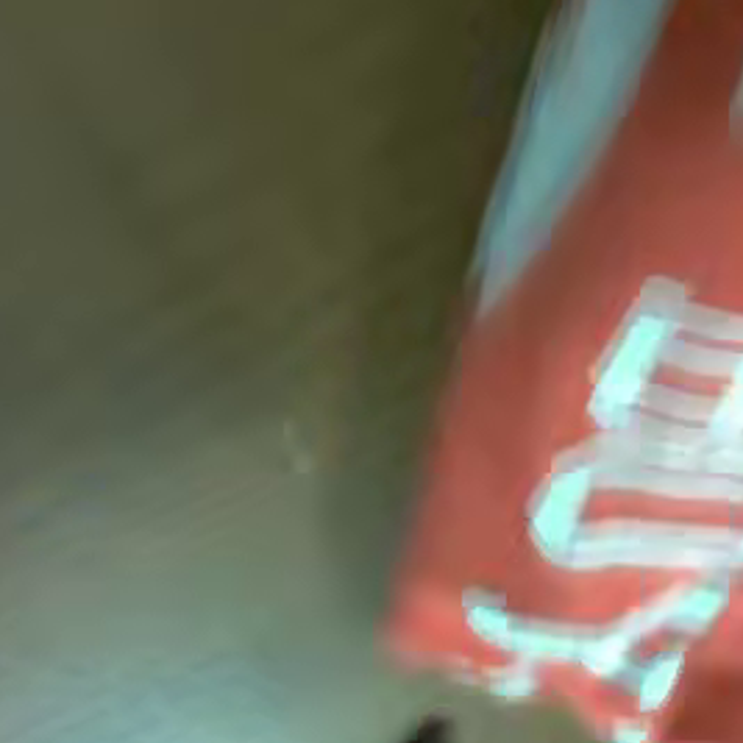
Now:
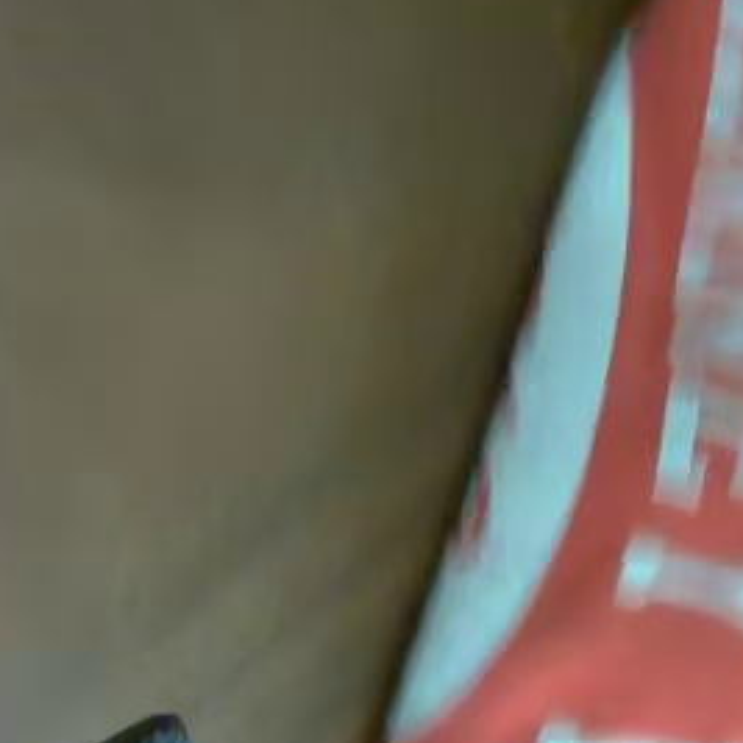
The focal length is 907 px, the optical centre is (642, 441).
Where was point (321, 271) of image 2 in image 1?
out of view
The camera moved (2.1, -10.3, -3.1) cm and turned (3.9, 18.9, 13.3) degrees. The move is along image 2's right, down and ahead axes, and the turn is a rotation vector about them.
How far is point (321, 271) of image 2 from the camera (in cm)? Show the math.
In image 1: out of view, so can't triangulate
Estimated depth ~ 15.6 cm
